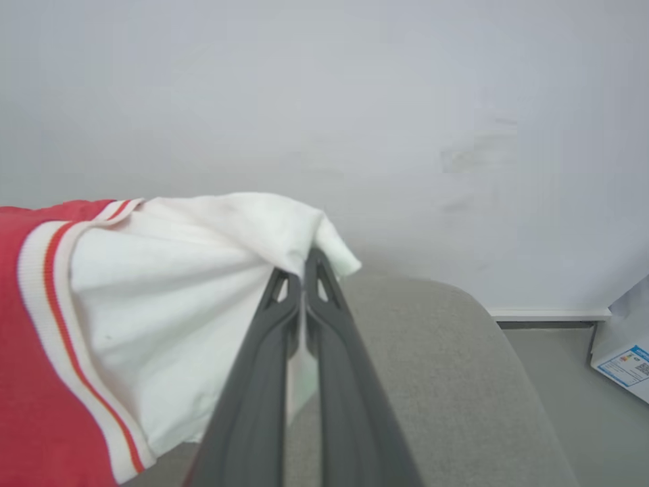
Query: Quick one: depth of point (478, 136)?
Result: 46.5 cm
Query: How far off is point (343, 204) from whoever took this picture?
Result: 51.8 cm
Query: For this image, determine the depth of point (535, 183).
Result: 53.5 cm
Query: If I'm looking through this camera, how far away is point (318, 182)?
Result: 48.6 cm
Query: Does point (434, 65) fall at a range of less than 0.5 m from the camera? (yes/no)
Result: Yes
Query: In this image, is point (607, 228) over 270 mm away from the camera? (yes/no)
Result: Yes
